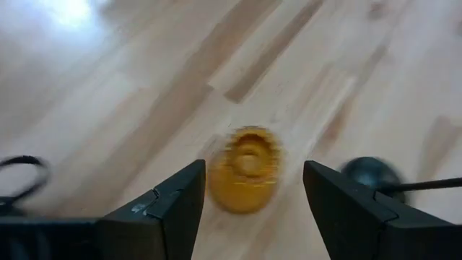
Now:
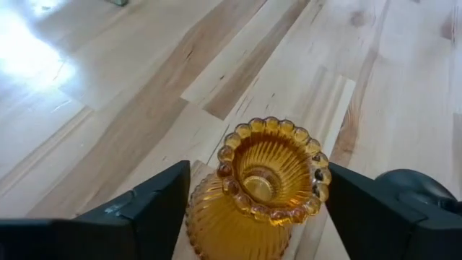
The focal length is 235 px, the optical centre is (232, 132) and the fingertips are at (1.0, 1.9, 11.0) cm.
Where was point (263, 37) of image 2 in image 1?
[281, 31]
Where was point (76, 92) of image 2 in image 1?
[130, 74]
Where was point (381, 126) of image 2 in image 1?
[366, 121]
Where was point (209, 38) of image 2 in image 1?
[234, 29]
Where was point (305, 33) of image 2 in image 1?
[322, 26]
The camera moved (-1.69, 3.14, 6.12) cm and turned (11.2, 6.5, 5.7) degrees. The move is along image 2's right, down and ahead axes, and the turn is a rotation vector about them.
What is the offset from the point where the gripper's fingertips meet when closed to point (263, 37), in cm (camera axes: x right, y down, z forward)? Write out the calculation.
Match in image 1: (281, 31)
Lens distortion: small
Without the rotation = (281, 31) rotated by (-11.2, -6.5, -5.7) degrees = (244, 80)
Shift in y = 80 − 37 = 43 px
Pixels from centre = 80 − 132 = -52 px
Depth = (focal length × move down − pixels from centre × move ahead) ÷ shift = (235 × 3.14 − (-52) × 6.12) ÷ 43 = (737.9 − (-318.24)) ÷ 43 = 1056.14 ÷ 43 = 24.6 cm
Right of the camera = (x − centre x) × depth ÷ focal length = (263 − 232) × 24.6 ÷ 235 = 3.2 cm
Down from the camera = (y − centre y) × depth ÷ focal length = (37 − 132) × 24.6 ÷ 235 = -9.9 cm
Offset = (right, down, depth) − fingertips = (3.2, -9.9, 24.6) − (1.0, 1.9, 11.0) = (2.2, -11.8, 13.6) cm
Between the fingers? no
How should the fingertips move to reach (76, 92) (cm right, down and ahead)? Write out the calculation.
Match in image 1: (130, 74)
Lens distortion: small
Without the rotation = (130, 74) rotated by (-11.2, -6.5, -5.7) degrees = (96, 131)
Shift in y = 131 − 92 = 39 px
Pixels from centre = 131 − 132 = -1 px
Depth = (focal length × move down − pixels from centre × move ahead) ÷ shift = (235 × 3.14 − (-1) × 6.12) ÷ 39 = (737.9 − (-6.12)) ÷ 39 = 744.02 ÷ 39 = 19.1 cm
Right of the camera ≈ -12.9 cm
Down from the camera ≈ -3.3 cm
Offset = (right, down, depth) − fingertips = (-12.9, -3.3, 19.1) − (1.0, 1.9, 11.0) = (-13.9, -5.2, 8.1) cm
Between the fingers? no
